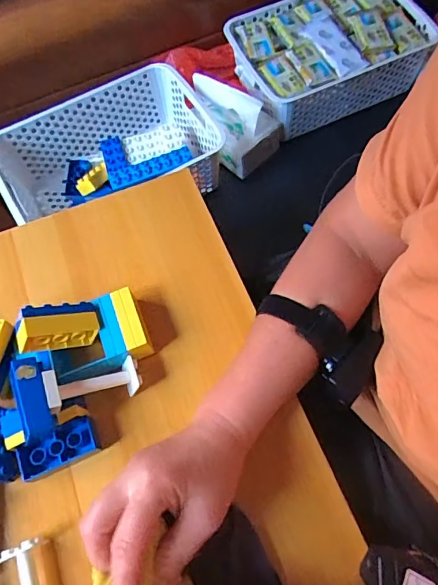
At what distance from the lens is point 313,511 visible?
0.403 meters

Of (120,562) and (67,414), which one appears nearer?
(120,562)

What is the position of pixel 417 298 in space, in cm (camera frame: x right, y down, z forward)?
(13.4, 0.4, 30.1)

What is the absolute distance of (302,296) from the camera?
41.6 centimetres

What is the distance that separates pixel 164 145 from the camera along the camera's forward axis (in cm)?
75.6

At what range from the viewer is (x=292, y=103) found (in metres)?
0.701

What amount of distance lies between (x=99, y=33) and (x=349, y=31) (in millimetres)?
417

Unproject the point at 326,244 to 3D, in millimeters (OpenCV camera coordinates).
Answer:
(101, -45, 421)

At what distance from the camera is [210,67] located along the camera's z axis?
83.9 cm

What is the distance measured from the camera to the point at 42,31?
0.761 meters

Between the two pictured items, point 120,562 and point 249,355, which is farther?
point 249,355

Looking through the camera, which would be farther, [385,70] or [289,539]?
[385,70]

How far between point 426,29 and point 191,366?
694mm

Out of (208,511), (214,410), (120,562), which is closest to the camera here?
(120,562)

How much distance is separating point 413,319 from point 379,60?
0.579 m

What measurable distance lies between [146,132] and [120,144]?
52 mm

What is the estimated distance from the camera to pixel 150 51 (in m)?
0.816

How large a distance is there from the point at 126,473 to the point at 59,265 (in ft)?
0.822

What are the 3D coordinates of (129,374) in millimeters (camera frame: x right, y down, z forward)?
(-83, 76, 437)

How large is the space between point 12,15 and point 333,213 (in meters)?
0.636

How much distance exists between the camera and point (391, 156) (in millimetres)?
336

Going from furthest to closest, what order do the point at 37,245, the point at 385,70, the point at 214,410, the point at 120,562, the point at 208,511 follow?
1. the point at 385,70
2. the point at 37,245
3. the point at 214,410
4. the point at 208,511
5. the point at 120,562

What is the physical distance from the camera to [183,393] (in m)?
0.438
